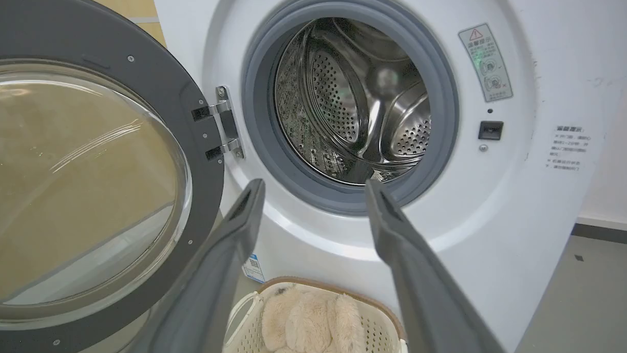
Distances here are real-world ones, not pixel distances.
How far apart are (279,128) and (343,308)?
348 millimetres

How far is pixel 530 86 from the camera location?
0.240 metres

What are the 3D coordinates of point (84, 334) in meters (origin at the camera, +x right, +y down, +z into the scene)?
(-0.309, 0.214, 0.319)

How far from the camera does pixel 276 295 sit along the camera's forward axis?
531 millimetres

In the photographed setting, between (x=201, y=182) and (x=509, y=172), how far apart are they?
0.449 metres

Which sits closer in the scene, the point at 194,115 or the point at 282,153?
the point at 194,115

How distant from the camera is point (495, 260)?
332mm

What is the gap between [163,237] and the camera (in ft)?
1.294

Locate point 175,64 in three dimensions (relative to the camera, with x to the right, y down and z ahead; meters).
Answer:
(-0.205, -0.167, 0.365)

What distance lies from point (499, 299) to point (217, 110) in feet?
1.747

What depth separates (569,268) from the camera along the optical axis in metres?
0.635

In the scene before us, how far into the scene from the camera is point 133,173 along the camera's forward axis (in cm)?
35.0

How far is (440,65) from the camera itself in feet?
0.903

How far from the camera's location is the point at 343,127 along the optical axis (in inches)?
30.05

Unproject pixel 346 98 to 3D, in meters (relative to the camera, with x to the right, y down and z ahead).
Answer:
(0.094, -0.224, 0.721)

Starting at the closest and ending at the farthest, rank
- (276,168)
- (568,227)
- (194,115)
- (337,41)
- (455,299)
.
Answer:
(455,299)
(568,227)
(194,115)
(276,168)
(337,41)

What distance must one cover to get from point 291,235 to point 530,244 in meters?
0.377

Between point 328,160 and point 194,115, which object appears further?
point 328,160

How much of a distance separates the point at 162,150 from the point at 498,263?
503mm

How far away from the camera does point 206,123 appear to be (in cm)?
42.6

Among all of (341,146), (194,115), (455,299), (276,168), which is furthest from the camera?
(341,146)

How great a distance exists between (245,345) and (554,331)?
644 mm

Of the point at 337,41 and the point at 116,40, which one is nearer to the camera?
the point at 116,40
